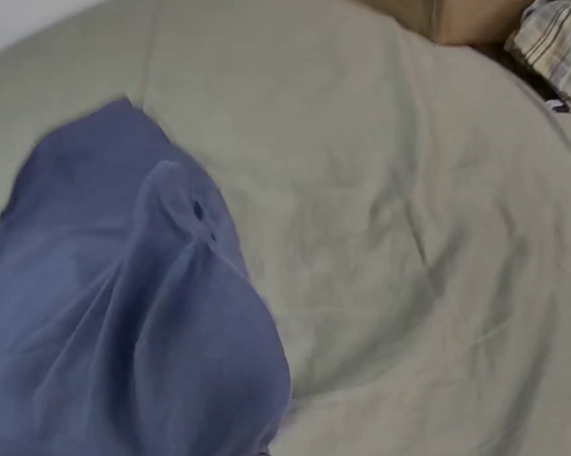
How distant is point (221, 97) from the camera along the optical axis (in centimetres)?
40.0

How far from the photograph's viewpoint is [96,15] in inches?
26.67

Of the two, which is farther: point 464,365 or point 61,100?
point 61,100

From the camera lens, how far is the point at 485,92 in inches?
15.98

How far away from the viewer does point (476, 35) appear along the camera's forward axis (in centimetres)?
48.6

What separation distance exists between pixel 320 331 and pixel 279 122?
21.3cm

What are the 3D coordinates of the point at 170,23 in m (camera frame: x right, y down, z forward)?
(-0.169, -0.352, 0.570)

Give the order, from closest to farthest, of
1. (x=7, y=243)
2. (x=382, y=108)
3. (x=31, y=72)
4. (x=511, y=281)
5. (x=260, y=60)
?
(x=511, y=281)
(x=7, y=243)
(x=382, y=108)
(x=260, y=60)
(x=31, y=72)

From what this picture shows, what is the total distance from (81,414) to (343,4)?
66.1cm

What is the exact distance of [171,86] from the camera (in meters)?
0.43

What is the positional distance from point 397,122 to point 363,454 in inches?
11.62

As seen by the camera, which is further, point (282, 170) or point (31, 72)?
point (31, 72)

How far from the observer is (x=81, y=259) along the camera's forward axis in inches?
10.35

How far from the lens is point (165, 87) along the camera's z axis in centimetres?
42.8

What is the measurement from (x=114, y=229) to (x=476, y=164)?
31.9 cm

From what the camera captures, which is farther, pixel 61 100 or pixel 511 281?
pixel 61 100

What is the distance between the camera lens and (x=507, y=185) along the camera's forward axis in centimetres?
31.4

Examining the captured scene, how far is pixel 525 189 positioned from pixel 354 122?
0.556 feet

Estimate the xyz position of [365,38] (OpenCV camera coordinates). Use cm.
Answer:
(11.5, -25.8, 48.3)

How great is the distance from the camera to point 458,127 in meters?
0.36

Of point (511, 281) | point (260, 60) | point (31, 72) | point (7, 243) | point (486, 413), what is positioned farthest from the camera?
point (31, 72)

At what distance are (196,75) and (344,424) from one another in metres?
0.41

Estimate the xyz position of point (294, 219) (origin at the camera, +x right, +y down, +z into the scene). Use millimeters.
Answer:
(7, -7, 290)
